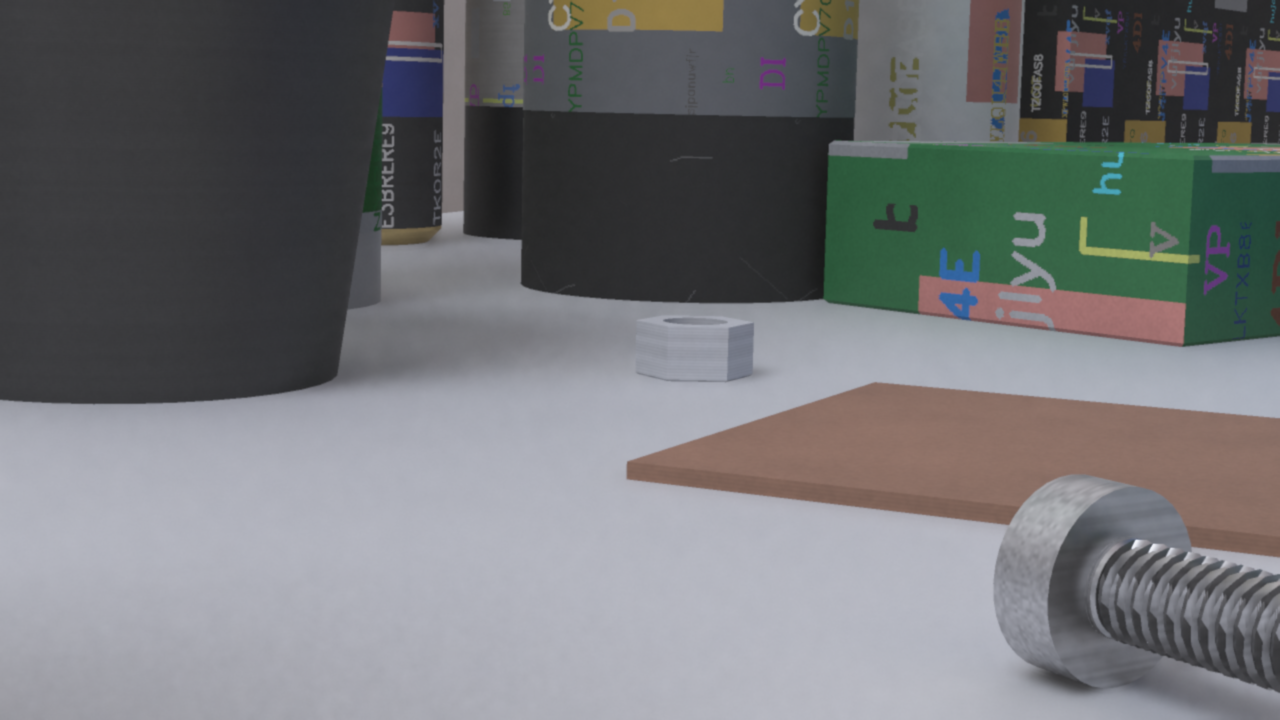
Prompt: depth check: pixel (x=931, y=46) beyond the nut @ (x=694, y=348)? Yes or no?
Response: yes

Prompt: Looking at this photo, would you say the box @ (x=1061, y=235) is nearer to the camera than pixel (x=1149, y=599)? Yes or no?
Response: no

Prompt: Give me the range from the camera to pixel (x=804, y=425). (in cm) Just the number.
Response: 25.5

Prompt: Kindly provide the distance between the box @ (x=1061, y=235) and the nut @ (x=694, y=348). (in cm) Just the number.
Response: 11.0

Prompt: Which is further off, pixel (x=998, y=568) or pixel (x=986, y=578)?
Response: pixel (x=986, y=578)

Prompt: Quick one: depth of pixel (x=180, y=182)? (in cm) Just the number.
Response: 26.7

Prompt: Are the camera and pixel (x=1258, y=62) separated by more than 40 centimeters? Yes or no?
Response: yes

